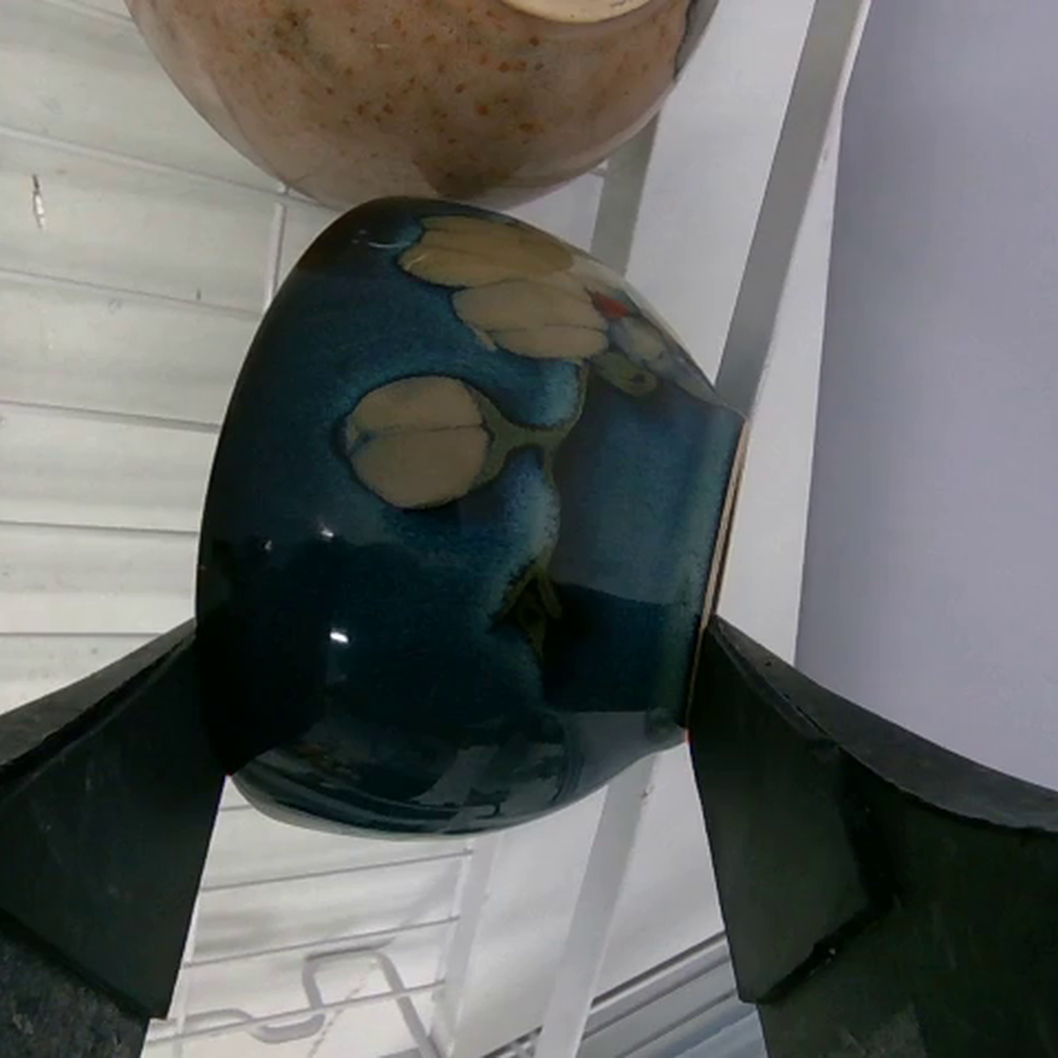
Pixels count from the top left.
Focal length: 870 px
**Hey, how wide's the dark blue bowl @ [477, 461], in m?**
~0.08 metres.

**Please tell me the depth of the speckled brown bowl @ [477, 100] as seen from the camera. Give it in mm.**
~152 millimetres.

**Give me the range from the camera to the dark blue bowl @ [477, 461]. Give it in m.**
~0.12 metres.

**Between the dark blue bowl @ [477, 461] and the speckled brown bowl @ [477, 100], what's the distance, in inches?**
~3 inches.

